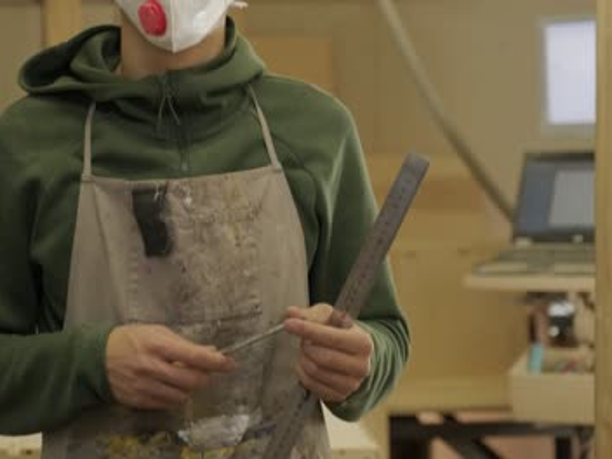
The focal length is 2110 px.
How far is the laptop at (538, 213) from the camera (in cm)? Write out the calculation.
Endpoints: (535, 152), (535, 274)
Actual size ≈ 29.4 cm
Size in the image = 274 - 152 = 122 px
Distance = focal length × actual size / size in the image = 2110 × 29.4 / 122 = 508.5 cm
